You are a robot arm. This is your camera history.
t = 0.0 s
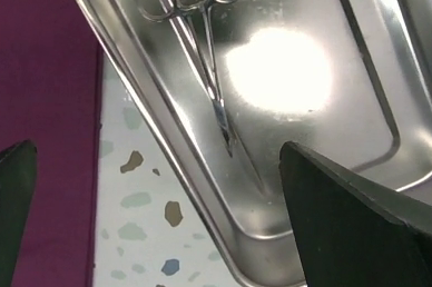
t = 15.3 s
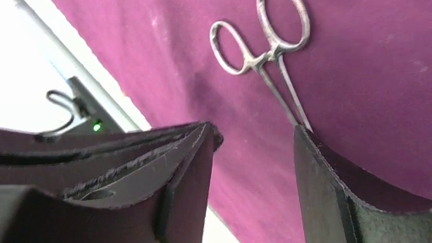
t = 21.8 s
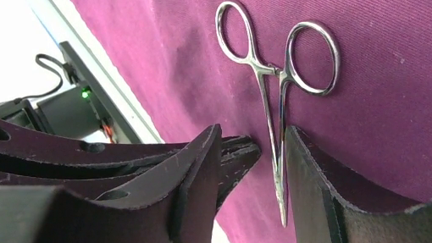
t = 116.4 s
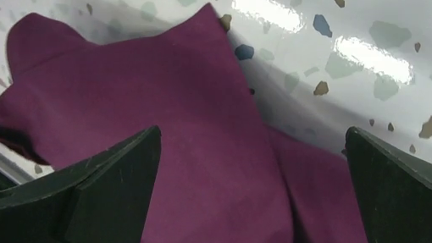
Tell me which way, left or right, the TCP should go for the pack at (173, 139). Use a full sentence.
Relative to the gripper, the pack at (173, 139) is on the left.

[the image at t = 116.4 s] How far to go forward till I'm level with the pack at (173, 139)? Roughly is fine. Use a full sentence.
The forward offset of the pack at (173, 139) from the gripper's fingertips along the tool axis is 31 mm.

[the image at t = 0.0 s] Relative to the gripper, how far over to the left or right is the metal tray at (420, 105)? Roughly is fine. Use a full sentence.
Seen from the wrist camera, the metal tray at (420, 105) is offset from the fingertips by 158 mm right.

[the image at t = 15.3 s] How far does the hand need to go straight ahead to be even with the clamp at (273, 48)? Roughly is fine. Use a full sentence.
Along the gripper's pointing direction, the clamp at (273, 48) lies ahead of the fingertips by 22 mm.

